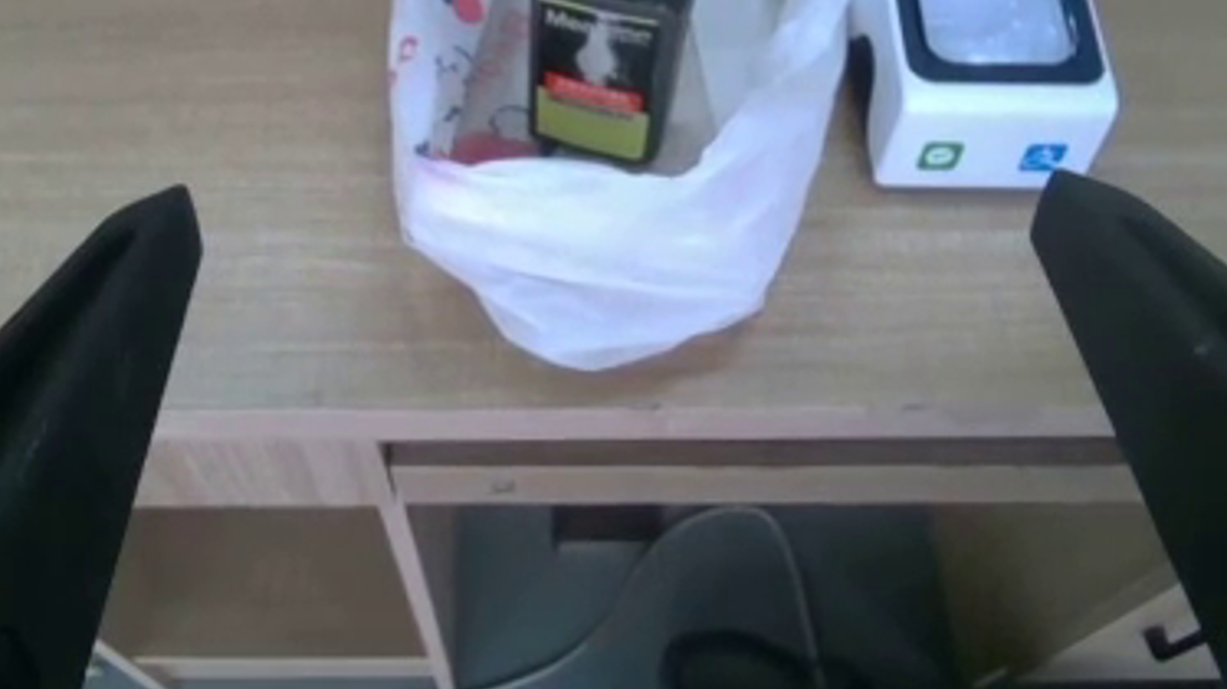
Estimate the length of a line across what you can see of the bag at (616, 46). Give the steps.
True span ≈ 19.4 cm
Opposite edges: (393, 29), (845, 64)
Apparent span = √((845 − 393)² + (64 − 29)²) = 453 px
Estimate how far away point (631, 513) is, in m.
1.105
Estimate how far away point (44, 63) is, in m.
0.517
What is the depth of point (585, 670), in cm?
101.8
